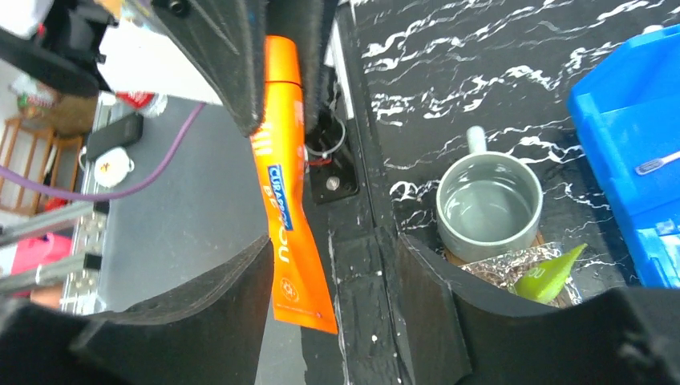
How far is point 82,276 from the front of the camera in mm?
614

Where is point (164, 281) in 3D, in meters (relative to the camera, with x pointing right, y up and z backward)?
(-0.283, -0.137, -0.555)

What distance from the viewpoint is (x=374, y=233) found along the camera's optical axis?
0.465 meters

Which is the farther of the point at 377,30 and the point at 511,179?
the point at 377,30

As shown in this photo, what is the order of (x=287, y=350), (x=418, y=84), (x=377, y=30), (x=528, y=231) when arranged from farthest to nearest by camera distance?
(x=377, y=30) → (x=418, y=84) → (x=287, y=350) → (x=528, y=231)

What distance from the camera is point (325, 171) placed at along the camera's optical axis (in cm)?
51.7

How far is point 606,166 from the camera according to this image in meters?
0.347

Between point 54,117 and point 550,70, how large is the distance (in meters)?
2.430

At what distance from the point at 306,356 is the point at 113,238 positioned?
439 millimetres

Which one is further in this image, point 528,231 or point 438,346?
point 528,231

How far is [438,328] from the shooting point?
0.287ft

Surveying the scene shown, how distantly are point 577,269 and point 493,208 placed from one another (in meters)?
0.106

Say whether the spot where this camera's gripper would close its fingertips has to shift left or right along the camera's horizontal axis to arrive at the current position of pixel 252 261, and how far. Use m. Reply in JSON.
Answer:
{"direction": "left", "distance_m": 0.020}

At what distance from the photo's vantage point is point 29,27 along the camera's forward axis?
313mm

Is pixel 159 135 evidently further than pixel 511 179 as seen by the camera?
Yes

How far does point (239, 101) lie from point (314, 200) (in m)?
0.353

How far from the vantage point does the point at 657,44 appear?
316 millimetres

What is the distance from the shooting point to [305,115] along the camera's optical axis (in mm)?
184

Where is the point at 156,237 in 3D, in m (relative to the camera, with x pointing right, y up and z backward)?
(-0.315, -0.070, -0.593)

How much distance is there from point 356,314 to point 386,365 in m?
0.067

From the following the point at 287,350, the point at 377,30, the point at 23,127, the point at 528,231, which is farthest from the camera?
the point at 23,127

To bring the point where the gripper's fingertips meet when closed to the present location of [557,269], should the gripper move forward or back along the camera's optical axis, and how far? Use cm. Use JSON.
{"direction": "forward", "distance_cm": 8.2}

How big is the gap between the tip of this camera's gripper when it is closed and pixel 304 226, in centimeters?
2.3

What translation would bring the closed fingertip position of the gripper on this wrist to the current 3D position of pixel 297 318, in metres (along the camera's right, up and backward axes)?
(-0.015, -0.047, -0.034)

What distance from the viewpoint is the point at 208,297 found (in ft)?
0.261

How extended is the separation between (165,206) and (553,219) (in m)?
0.592

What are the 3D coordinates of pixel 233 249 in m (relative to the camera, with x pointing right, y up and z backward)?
(-0.163, -0.082, -0.528)
